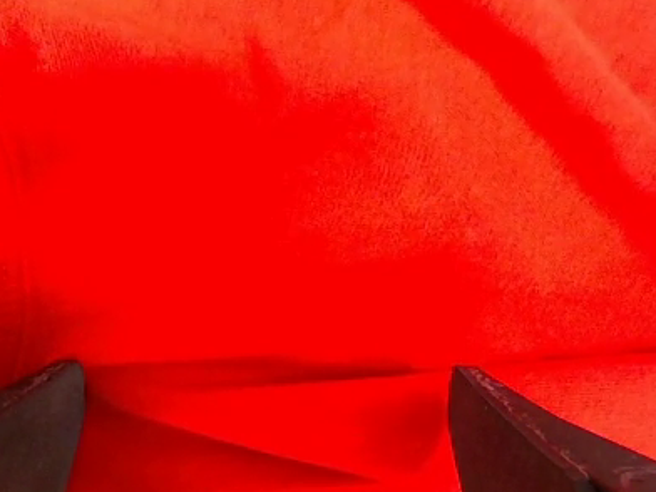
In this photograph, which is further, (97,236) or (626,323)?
(626,323)

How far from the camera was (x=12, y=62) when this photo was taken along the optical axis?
13.1 cm

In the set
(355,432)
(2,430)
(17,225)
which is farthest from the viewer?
(355,432)

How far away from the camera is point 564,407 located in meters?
0.18

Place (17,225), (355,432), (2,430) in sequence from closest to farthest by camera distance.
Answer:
(2,430) → (17,225) → (355,432)

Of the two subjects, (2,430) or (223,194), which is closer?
(2,430)

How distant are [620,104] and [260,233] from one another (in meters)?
0.09

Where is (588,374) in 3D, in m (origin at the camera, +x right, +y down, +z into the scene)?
(0.071, 0.035, 0.181)

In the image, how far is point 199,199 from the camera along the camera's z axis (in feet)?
0.49

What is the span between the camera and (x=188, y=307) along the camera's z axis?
0.15 meters

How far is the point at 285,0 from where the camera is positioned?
0.477ft

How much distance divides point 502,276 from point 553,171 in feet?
0.10

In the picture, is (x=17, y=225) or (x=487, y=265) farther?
(x=487, y=265)

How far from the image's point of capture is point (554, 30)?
0.16 meters

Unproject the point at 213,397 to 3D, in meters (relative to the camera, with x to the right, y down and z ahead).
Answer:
(-0.027, 0.036, 0.153)

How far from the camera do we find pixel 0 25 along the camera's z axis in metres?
0.13

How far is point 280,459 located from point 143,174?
7.6 cm

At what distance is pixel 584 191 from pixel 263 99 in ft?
0.28

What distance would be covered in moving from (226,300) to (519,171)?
3.11 inches

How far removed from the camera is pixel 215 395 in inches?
6.02

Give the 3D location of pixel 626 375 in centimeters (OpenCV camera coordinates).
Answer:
(8.3, 3.6, 18.4)

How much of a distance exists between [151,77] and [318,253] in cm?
5.4

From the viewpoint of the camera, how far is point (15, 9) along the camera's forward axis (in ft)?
0.43
